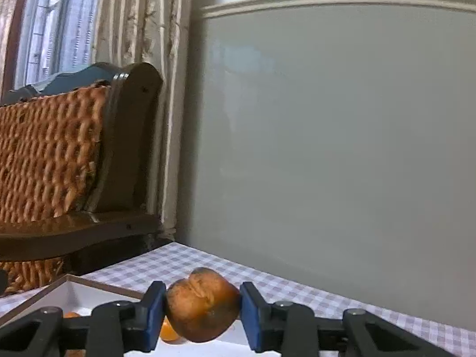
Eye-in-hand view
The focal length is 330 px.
I'm wondering whether the dark brown round fruit at pixel [202, 303] is less wide than 3.9 cm.
Yes

What distance separates the dark brown round fruit at pixel [202, 303] from the camera? Give it in centimetres.
12.5 cm, roughly.

